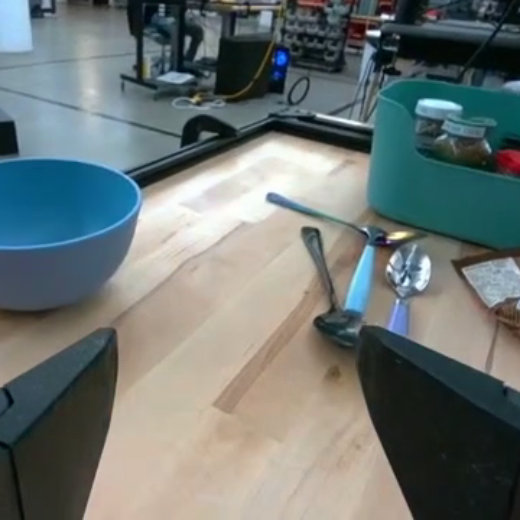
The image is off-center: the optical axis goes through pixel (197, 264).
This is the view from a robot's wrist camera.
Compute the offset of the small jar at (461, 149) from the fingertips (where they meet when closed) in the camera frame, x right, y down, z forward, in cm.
24.0, -12.8, 33.2

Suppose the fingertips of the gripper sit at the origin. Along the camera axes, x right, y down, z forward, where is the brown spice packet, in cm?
24.7, -0.9, 26.5

